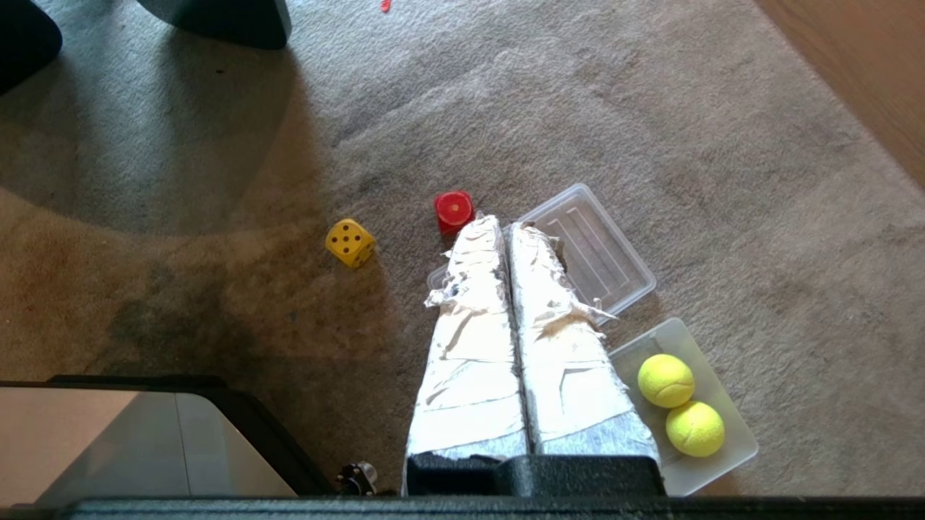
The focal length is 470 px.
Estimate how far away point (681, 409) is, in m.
0.571
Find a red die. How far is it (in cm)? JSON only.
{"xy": [454, 211], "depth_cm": 62.6}
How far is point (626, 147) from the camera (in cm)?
70.0
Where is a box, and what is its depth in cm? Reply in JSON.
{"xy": [730, 448], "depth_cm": 55.6}
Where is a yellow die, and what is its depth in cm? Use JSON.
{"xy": [350, 243], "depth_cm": 61.4}
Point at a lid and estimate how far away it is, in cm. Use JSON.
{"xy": [608, 253], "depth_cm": 65.7}
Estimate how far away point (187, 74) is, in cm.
73.1
